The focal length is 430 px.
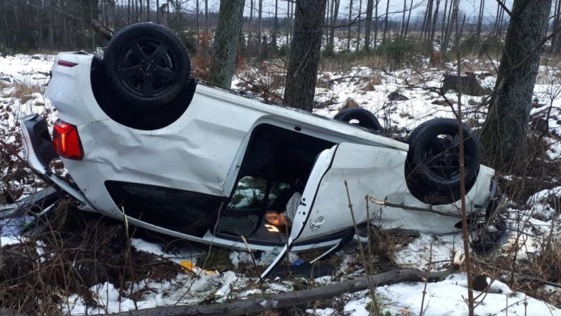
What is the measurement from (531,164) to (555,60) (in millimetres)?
11320

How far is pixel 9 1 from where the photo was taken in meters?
29.7

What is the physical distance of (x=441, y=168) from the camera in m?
3.74

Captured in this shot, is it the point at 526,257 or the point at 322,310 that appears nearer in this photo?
the point at 322,310

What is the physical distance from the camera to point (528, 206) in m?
4.29

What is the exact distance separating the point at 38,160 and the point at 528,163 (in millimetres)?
4910

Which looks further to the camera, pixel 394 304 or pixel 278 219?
pixel 278 219

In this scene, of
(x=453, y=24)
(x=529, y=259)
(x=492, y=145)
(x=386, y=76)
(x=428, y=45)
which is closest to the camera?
(x=453, y=24)

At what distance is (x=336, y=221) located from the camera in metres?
3.27

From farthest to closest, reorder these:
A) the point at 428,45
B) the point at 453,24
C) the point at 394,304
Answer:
the point at 428,45
the point at 394,304
the point at 453,24

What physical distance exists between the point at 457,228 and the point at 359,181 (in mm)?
1259

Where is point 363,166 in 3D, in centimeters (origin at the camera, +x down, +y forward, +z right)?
(6, 327, 62)

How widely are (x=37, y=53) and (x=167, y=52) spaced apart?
90.8ft

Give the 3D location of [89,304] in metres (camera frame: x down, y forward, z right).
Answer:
(0.92, 2.69, -1.20)

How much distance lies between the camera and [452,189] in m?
3.69

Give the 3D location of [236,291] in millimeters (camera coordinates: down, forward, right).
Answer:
(884, 2893, -293)

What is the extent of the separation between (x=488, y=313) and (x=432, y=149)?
59.9 inches

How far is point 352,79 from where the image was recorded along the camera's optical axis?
38.2 ft

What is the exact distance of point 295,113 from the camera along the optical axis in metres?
3.24

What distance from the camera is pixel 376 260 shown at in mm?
3489

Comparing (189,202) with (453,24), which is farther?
(189,202)

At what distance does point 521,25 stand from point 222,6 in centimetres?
484

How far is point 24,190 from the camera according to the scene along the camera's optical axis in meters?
4.54
